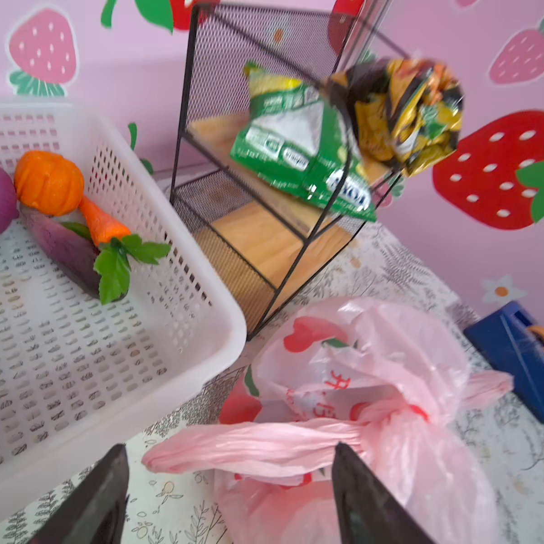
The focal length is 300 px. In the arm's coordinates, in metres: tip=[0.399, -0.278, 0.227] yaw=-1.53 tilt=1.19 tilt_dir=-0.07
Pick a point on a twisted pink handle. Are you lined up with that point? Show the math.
Twisted pink handle: at (257, 442)
Where the gripper would land if lowered straight down: (161, 525)
Gap right in the image ≈ 0.036 m
Gap up in the image ≈ 0.027 m
Image right, in the arm's axes = (cos(yaw), sin(yaw)) = (cos(-1.53), sin(-1.53)) = (0.041, -0.999)
Image up, in the arm's axes = (-sin(yaw), cos(yaw)) = (0.999, 0.041)
Move = gap right × image right + gap up × image up = 0.036 × (0.041, -0.999) + 0.027 × (0.999, 0.041) = (0.028, -0.035) m
New position = tip + move = (0.399, -0.278) + (0.028, -0.035) = (0.427, -0.313) m
Length of the move = √(0.028² + (-0.035)²) = 0.045 m
Lined up (within 0.02 m)? 0.045 ≥ 0.02, so no
